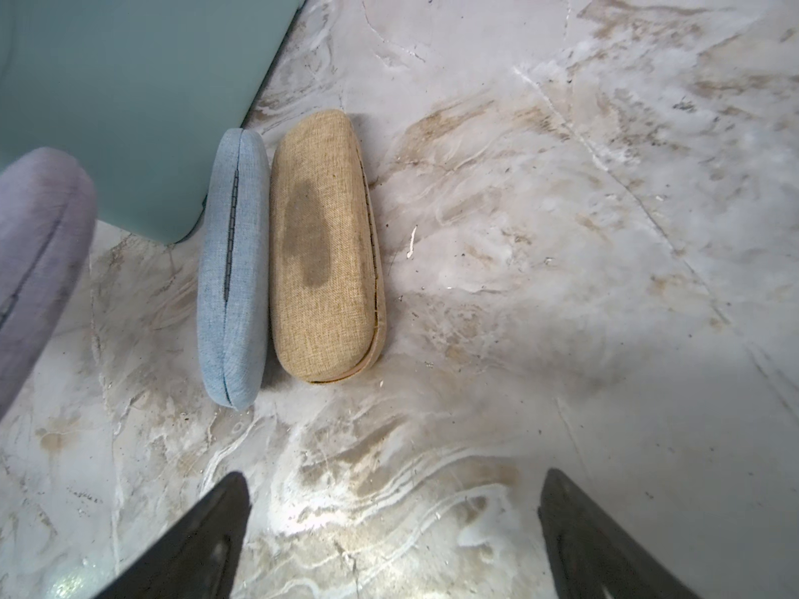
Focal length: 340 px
What's the along-axis gap between the gripper tips and the light blue case at (233, 265)? Roughly is fine.
10 cm
Test item: indicate whether the light blue case at (233, 265) is located left or right of the gripper.
Left
In the image seen by the wrist camera, must the arm shift upward or downward to aim at the light blue case at (233, 265)?
Up
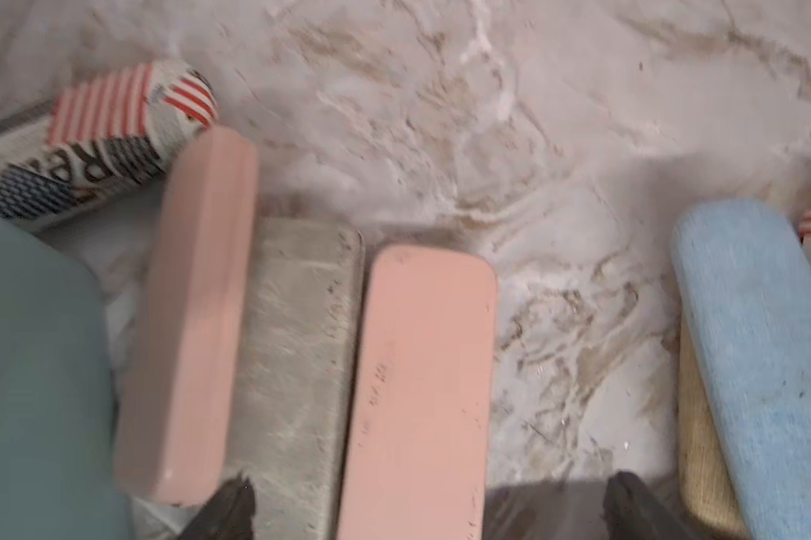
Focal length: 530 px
What's the along-axis gap between the gripper tips and the pink case at (417, 438)? Roughly is fine.
12 cm
Test item: indicate whether the light blue case at (782, 399) is located left or right of the gripper.
Right
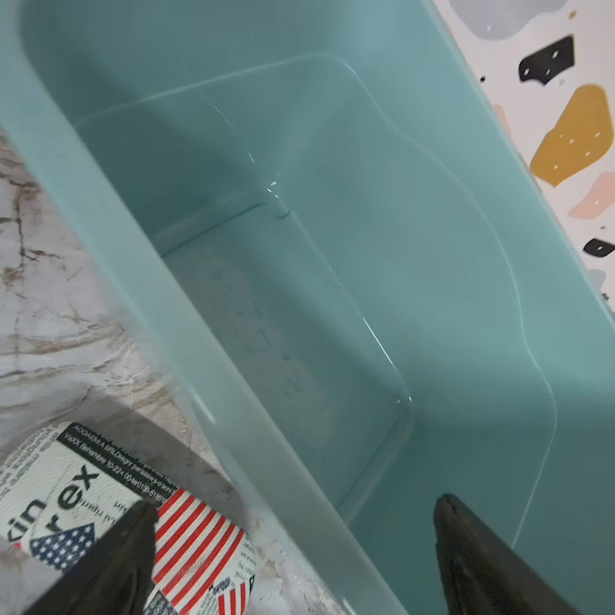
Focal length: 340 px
What's the along-axis gap between the gripper tips and the teal storage tub at (277, 165)? Roughly is fine.
26 cm
Test item: indicate whether the teal storage tub at (277, 165) is located left or right of the gripper.
Left
